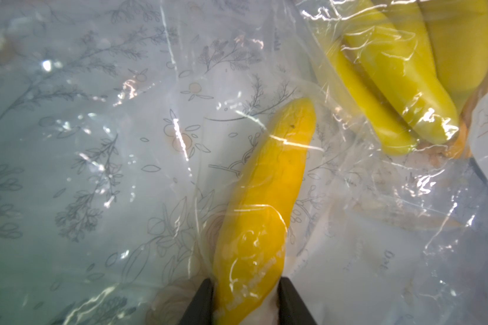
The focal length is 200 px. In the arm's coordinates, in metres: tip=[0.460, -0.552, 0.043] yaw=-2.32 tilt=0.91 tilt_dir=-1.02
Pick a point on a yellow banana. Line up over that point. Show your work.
Yellow banana: at (250, 243)
Where the gripper would land: (243, 287)
Error right in the picture ≈ -0.002 m
Error up in the picture ≈ 0.017 m
Picture right, in the arm's axes = (cos(yaw), sin(yaw)) = (cos(-2.32), sin(-2.32)) = (-0.681, -0.732)
Picture up, in the arm's axes = (-sin(yaw), cos(yaw)) = (0.732, -0.681)
Move = error right × picture right + error up × picture up = -0.002 × (-0.681, -0.732) + 0.017 × (0.732, -0.681) = (0.014, -0.010) m
Target = tip + move = (0.460, -0.552) + (0.014, -0.010) = (0.474, -0.562) m
Length of the move = √(0.014² + (-0.010)²) = 0.017 m
Lined up to begin with (within 0.02 m)? 0.017 < 0.02, so yes
